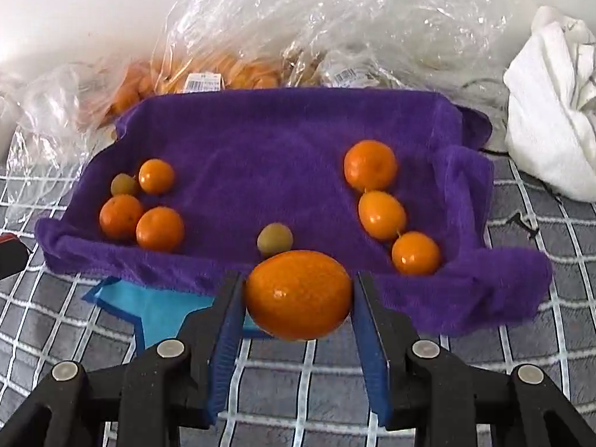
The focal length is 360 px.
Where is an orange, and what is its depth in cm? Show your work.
Location: (298, 294)
Opposite edges: (298, 250), (298, 340)
Apparent size = 340 - 250 = 90 px
True size ~ 2.9 cm
Distance = focal length * true size / apparent size = 360 * 2.9 / 90 = 11.6 cm
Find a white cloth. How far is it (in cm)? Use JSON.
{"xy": [569, 110], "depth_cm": 23.1}
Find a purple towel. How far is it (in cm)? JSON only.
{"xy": [280, 145], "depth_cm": 34.2}
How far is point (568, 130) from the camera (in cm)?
22.6
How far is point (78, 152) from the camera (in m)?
0.365
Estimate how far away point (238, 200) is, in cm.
30.1
